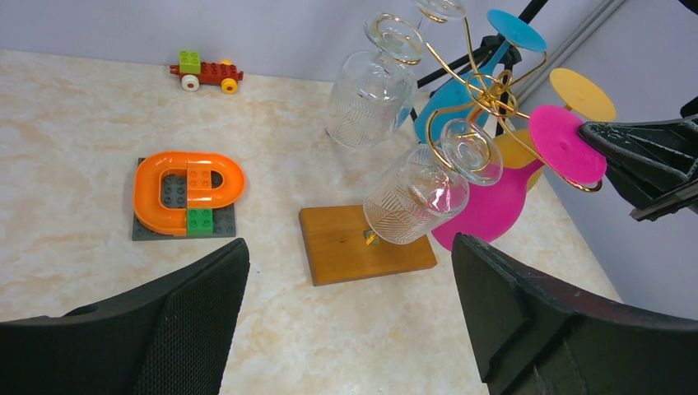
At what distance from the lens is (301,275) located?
0.513 metres

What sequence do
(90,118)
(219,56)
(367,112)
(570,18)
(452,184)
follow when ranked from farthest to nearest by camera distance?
(570,18) > (219,56) > (90,118) > (367,112) > (452,184)

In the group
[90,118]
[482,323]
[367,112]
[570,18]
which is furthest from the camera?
[570,18]

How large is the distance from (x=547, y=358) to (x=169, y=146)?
0.581m

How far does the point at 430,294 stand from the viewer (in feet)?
1.891

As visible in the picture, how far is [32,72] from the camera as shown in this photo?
0.526m

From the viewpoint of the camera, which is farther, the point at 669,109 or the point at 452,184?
the point at 669,109

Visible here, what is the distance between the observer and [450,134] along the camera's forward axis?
0.263 metres

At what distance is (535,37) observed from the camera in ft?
1.281

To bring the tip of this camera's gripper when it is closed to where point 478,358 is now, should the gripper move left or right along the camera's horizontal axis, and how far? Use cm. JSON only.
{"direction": "right", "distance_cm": 4.2}

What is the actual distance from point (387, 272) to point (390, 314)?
6.2 centimetres

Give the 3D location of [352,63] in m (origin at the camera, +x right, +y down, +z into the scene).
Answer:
(-0.002, -0.118, 0.314)

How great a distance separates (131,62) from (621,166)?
0.708m

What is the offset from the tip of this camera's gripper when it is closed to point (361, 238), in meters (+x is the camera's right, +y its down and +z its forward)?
(0.011, 0.045, 0.412)

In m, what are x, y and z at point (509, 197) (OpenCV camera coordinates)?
(0.151, 0.000, 0.347)

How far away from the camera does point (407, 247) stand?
0.586 meters

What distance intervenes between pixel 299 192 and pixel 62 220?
312 millimetres

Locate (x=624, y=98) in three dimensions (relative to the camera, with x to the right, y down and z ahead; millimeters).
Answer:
(601, -221, 783)

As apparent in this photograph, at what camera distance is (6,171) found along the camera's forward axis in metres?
0.442

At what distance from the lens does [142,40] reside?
0.579 metres

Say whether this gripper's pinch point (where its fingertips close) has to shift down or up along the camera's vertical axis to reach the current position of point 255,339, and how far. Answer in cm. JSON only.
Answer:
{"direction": "down", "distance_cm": 15.9}

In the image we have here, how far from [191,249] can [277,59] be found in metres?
0.405

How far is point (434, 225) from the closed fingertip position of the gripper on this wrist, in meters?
0.174

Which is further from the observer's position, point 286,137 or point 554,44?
point 554,44

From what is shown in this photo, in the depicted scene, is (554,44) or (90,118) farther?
(554,44)

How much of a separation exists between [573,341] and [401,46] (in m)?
0.271

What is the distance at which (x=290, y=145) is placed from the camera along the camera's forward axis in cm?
63.4
